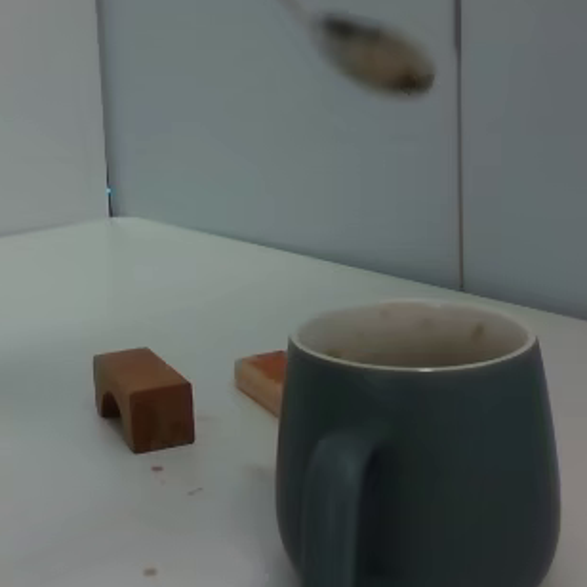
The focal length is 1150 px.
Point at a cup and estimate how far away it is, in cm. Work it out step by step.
Location: (418, 462)
Endpoints: (277, 466), (557, 466)
Apparent span = 557 - 277 = 280 px
Real span: about 8.8 cm
Depth = focal length * real span / apparent span = 1150 * 8.8 / 280 = 36.1 cm
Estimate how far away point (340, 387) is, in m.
0.355
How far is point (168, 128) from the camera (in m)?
0.974
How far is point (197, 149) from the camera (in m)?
0.948
